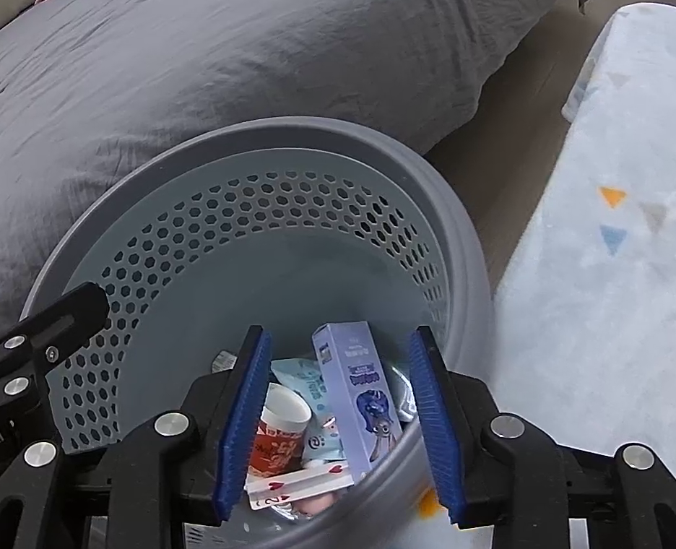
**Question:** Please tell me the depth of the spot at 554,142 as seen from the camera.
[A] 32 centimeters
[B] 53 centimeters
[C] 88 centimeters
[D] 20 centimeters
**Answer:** [C] 88 centimeters

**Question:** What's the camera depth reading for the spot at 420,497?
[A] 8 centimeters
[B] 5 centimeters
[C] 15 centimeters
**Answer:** [C] 15 centimeters

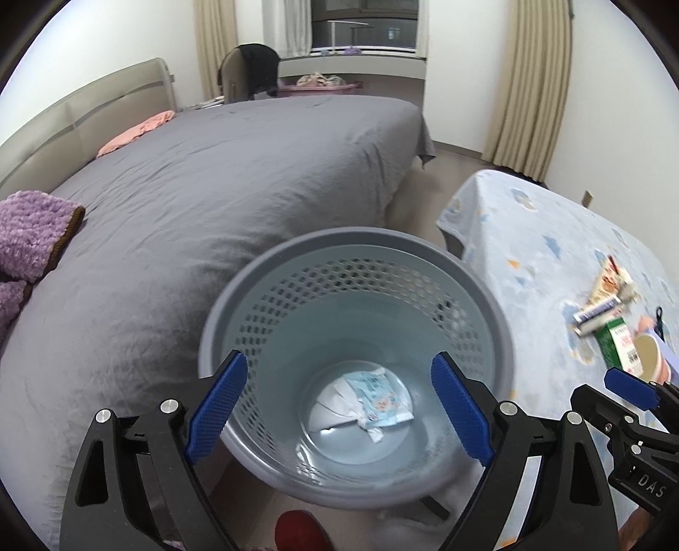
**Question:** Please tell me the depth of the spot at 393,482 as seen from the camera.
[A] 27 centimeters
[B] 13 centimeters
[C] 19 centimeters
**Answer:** [B] 13 centimeters

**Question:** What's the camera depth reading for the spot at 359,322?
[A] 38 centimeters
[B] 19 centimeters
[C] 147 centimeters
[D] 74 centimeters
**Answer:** [A] 38 centimeters

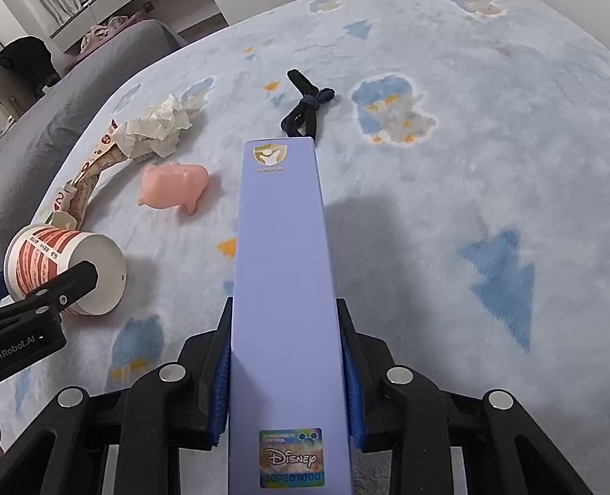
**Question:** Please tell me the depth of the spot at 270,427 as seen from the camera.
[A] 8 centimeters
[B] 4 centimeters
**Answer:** [A] 8 centimeters

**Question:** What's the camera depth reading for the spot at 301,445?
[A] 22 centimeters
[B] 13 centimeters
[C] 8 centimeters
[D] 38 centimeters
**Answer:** [C] 8 centimeters

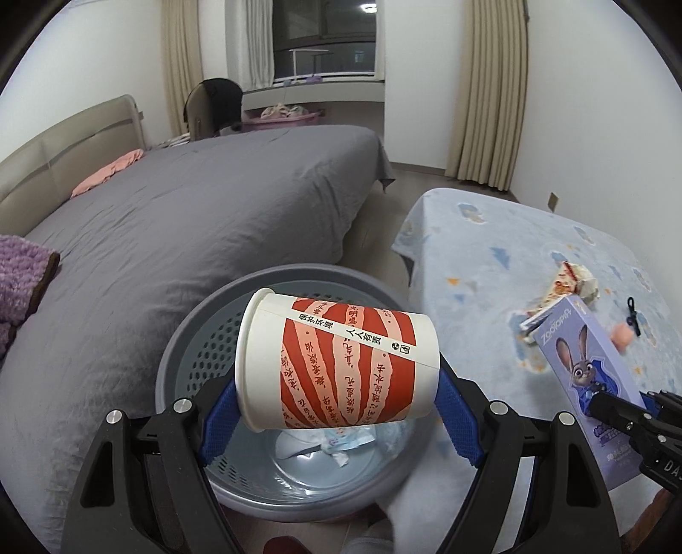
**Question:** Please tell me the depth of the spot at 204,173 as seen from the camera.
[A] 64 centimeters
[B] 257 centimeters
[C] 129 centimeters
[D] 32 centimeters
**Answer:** [A] 64 centimeters

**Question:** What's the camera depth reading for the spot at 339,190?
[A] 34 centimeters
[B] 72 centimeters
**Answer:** [B] 72 centimeters

